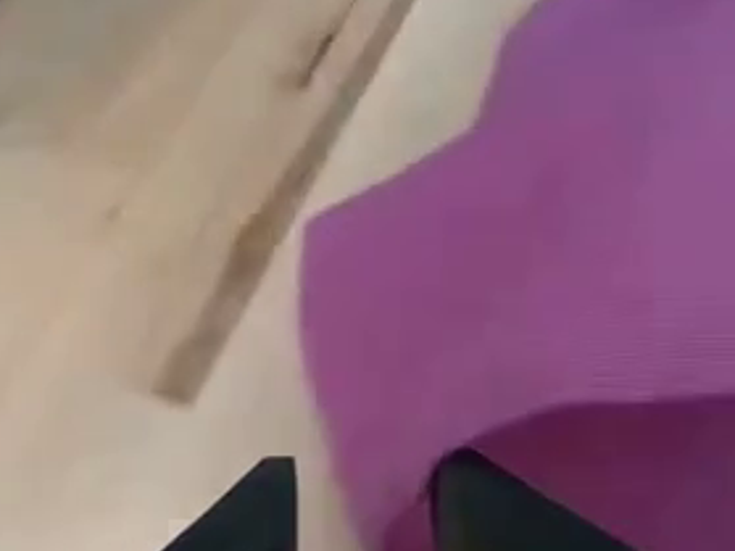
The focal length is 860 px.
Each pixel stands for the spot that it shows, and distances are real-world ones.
straight-line distance the point at <125, 312> to the point at <201, 11> ... 11.2 centimeters
straight-line distance the point at <475, 491> to the point at <270, 288> ... 11.9 centimeters
straight-line distance the point at <117, 457> to the point at <119, 214> ... 7.0 centimeters
nearer to lens (the point at <475, 491> / the point at <119, 214>) ... the point at <475, 491>
nearer item, the point at <125, 312> vs the point at <341, 72> ... the point at <125, 312>
the point at <270, 288> depth estimate ... 20.5 centimeters
distance from camera to the point at <201, 11> ... 26.8 centimeters
